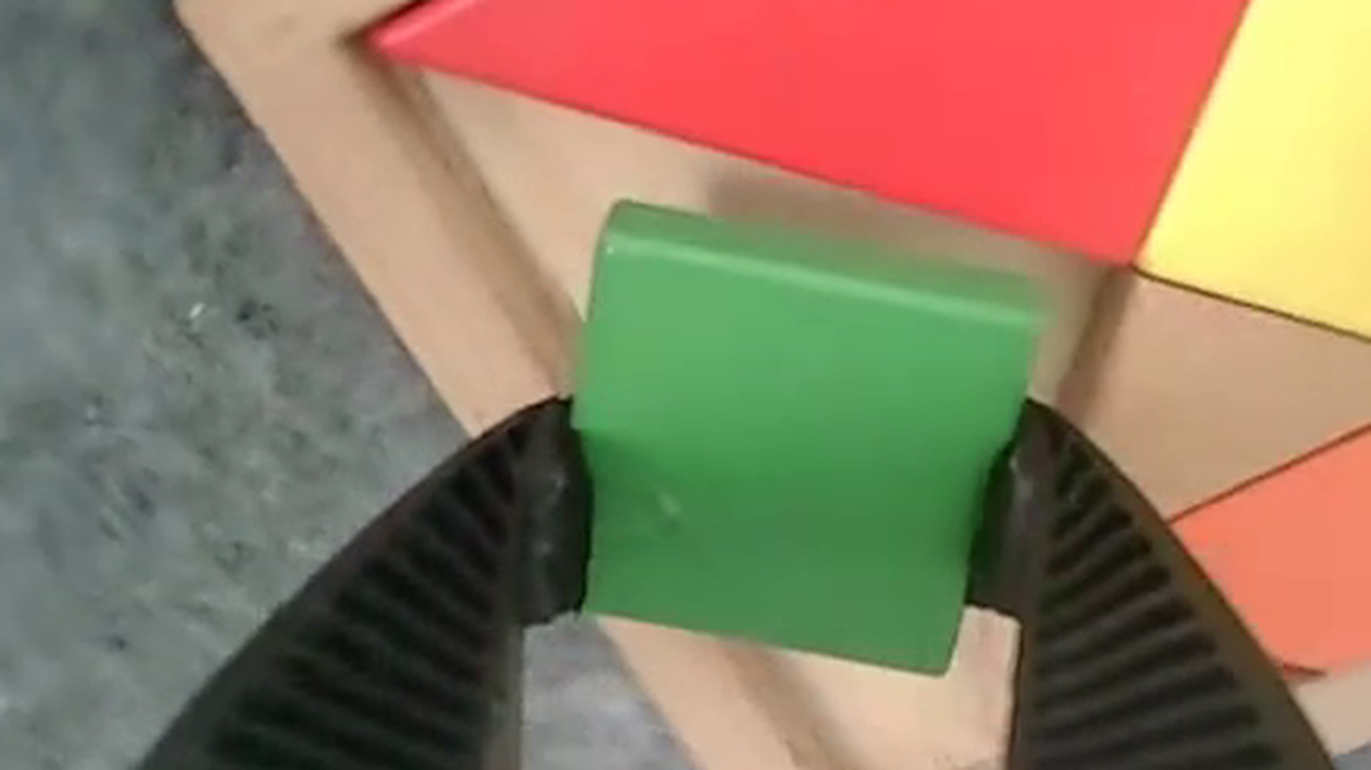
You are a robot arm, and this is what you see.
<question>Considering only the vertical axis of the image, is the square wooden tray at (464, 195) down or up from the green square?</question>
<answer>Up</answer>
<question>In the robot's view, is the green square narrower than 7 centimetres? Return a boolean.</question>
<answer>True</answer>
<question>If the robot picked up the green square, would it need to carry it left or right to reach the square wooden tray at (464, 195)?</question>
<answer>Left</answer>
